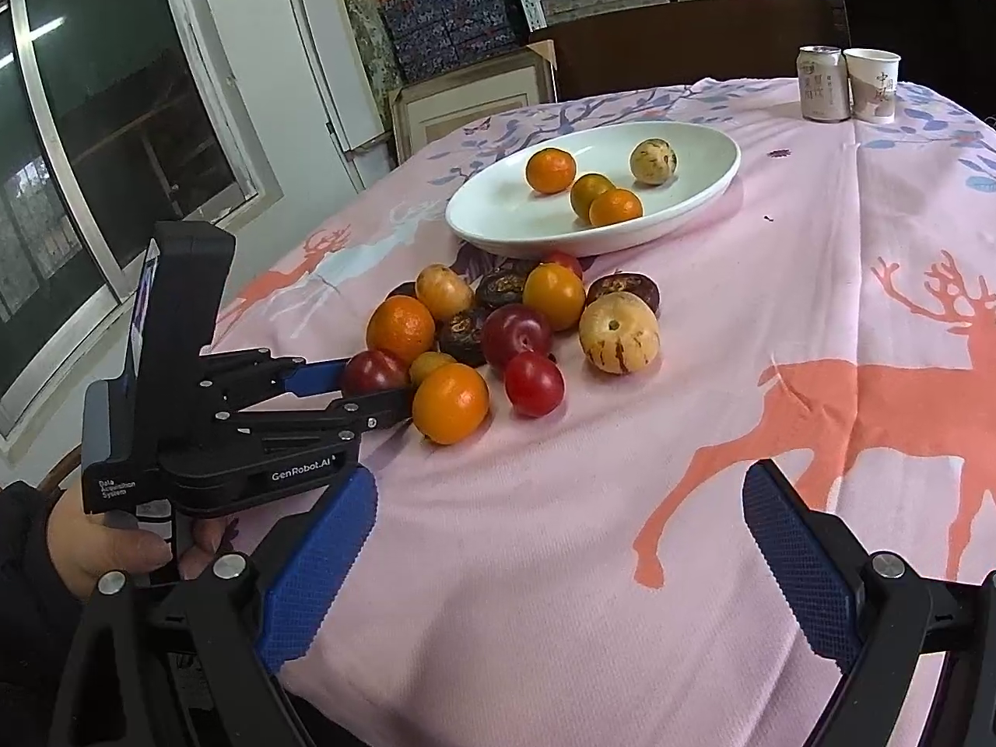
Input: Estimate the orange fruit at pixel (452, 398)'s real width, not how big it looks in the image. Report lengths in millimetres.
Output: 36 mm
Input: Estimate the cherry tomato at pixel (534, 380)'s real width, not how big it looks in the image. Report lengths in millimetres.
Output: 27 mm
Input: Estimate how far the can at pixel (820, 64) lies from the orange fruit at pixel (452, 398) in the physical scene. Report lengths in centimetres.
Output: 53 cm
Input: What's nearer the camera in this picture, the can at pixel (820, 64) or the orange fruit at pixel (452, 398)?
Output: the orange fruit
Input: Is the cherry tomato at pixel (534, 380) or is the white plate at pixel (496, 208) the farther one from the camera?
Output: the white plate
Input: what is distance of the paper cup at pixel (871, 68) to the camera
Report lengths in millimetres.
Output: 394 mm
